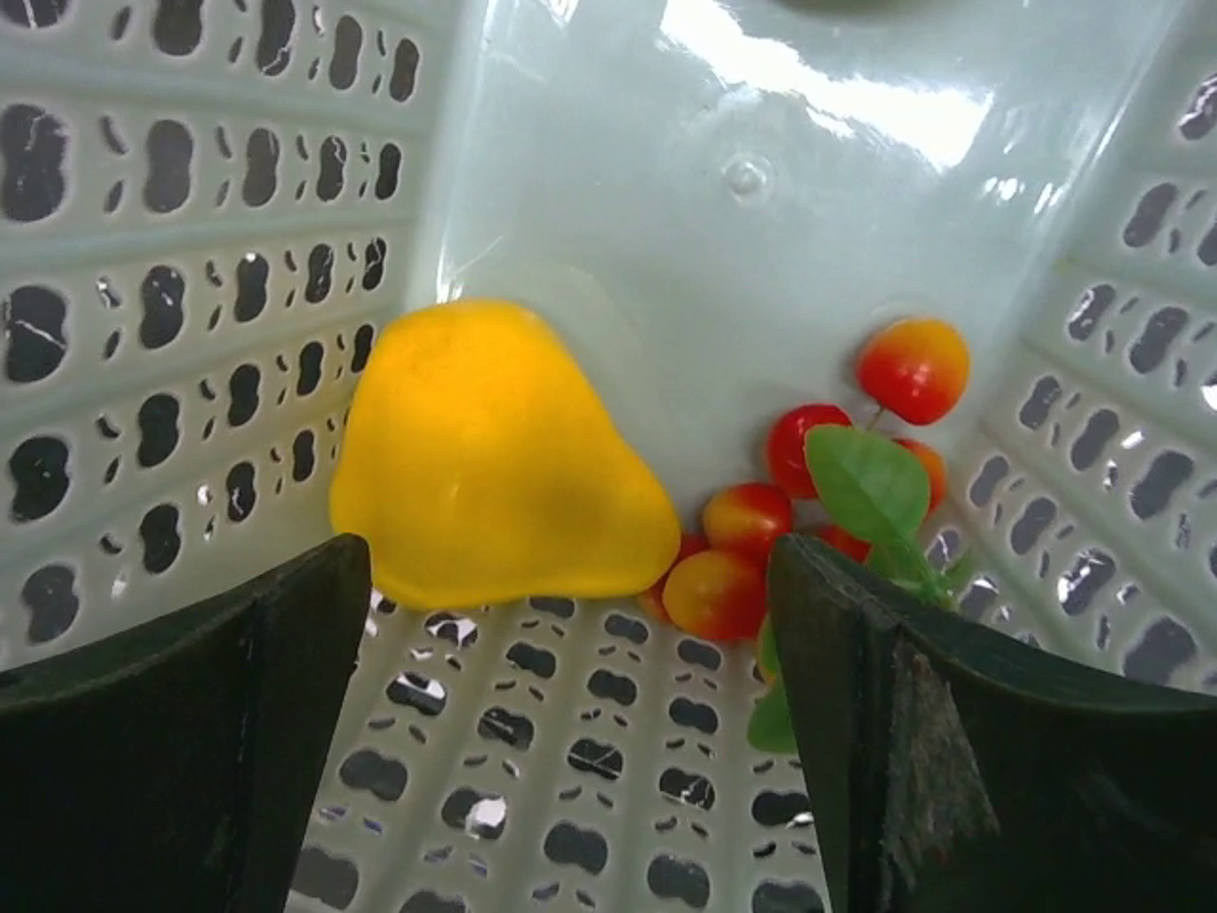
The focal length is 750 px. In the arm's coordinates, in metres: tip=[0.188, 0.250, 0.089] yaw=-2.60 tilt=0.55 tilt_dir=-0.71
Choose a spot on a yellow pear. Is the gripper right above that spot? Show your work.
Yellow pear: pixel (495, 457)
Spot straight below the gripper: (593, 495)
Error right in the image ≈ -0.019 m
Error up in the image ≈ 0.013 m
Image right, in the arm's axes = (cos(yaw), sin(yaw)) = (cos(-2.60), sin(-2.60)) = (-0.857, -0.516)
Image up, in the arm's axes = (-sin(yaw), cos(yaw)) = (0.516, -0.857)
Move = error right × image right + error up × image up = -0.019 × (-0.857, -0.516) + 0.013 × (0.516, -0.857) = (0.023, -0.001) m
Target = tip + move = (0.188, 0.250) + (0.023, -0.001) = (0.211, 0.249) m
Distance to move = √(0.023² + (-0.001)²) = 0.023 m
Lined up (within 0.02 m)? 0.023 ≥ 0.02, so no
